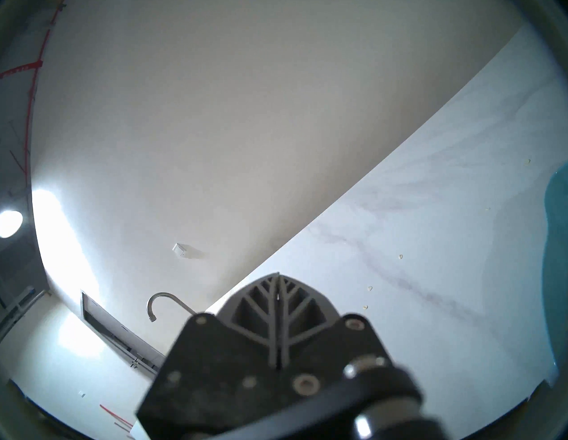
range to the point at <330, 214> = 740 mm.
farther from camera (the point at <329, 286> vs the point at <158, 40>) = The point at <158, 40>.
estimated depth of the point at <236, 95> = 820 mm.
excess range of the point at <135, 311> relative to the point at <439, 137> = 1422 mm.
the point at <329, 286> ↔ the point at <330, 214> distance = 348 mm.
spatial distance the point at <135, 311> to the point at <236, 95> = 2131 mm.
